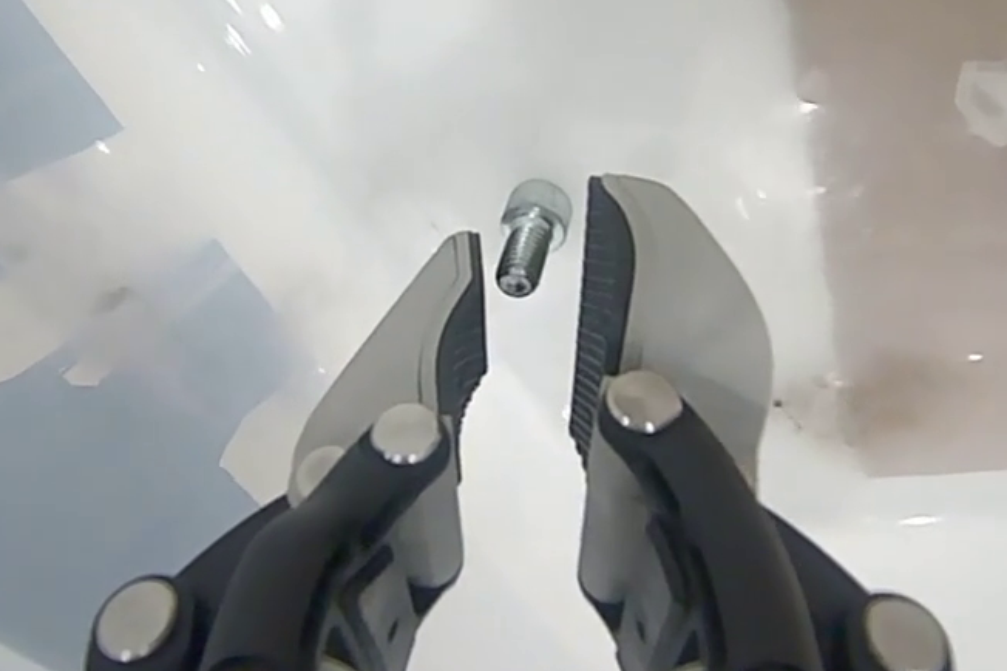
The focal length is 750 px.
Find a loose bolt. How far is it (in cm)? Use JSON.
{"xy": [521, 258], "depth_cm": 13.3}
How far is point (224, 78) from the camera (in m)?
0.13
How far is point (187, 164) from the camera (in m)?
0.15
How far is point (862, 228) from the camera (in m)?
0.13
